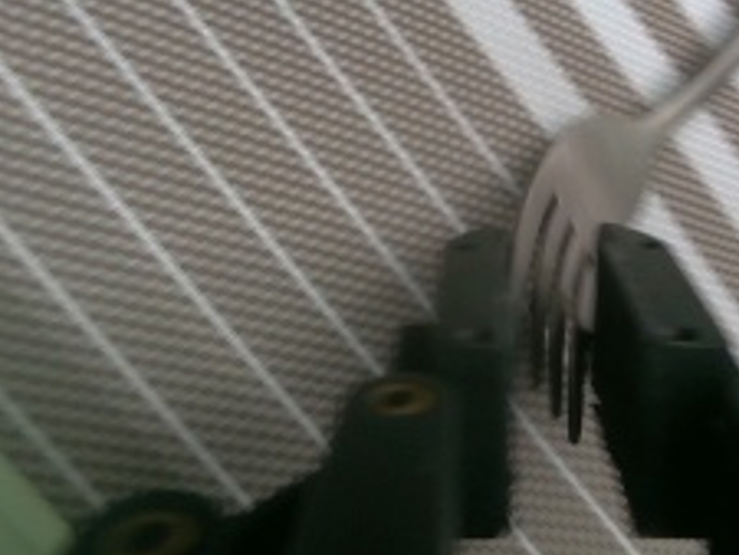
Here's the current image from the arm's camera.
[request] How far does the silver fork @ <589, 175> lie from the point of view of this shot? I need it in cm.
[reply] 10.6
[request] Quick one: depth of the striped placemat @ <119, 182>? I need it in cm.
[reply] 10.2
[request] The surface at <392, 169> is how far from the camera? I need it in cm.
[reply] 11.3
